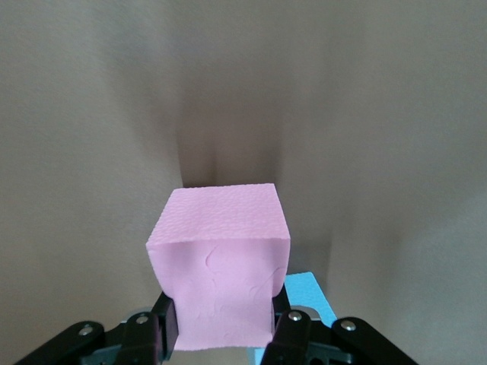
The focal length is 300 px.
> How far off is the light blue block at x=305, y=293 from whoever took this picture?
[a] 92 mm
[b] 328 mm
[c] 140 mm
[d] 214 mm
[d] 214 mm
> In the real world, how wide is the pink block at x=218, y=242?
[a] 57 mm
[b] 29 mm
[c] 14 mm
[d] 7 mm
[a] 57 mm
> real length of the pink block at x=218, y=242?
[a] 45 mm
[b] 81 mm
[b] 81 mm
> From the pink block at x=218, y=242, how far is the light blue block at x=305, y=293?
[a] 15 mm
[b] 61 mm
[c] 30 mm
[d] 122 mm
[d] 122 mm
